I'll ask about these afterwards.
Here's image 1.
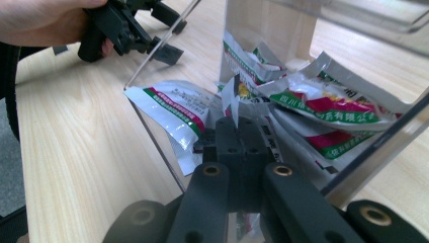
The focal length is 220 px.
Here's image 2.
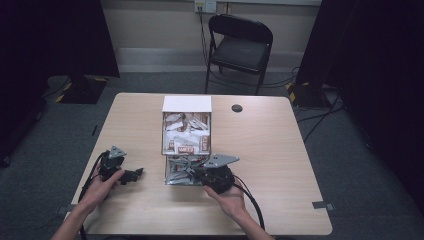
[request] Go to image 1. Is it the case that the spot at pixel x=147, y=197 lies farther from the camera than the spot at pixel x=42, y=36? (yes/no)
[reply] no
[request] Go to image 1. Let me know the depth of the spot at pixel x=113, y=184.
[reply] 0.190 m
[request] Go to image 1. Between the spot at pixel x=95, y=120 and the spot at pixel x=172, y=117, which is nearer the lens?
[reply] the spot at pixel x=172, y=117
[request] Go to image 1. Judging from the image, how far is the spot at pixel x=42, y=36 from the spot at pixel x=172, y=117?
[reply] 0.253 m
